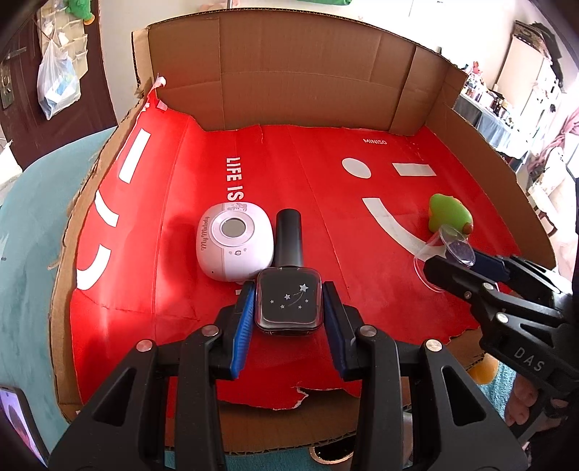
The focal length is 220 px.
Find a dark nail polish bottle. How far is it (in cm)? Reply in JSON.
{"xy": [288, 288], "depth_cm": 11.1}
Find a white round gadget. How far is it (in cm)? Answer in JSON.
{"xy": [234, 233], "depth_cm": 12.2}
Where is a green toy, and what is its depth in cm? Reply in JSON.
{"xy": [445, 210], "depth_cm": 14.9}
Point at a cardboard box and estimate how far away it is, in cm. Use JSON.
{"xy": [234, 69], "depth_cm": 17.2}
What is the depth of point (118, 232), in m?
0.106
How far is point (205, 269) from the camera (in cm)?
11.8
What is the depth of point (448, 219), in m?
0.145
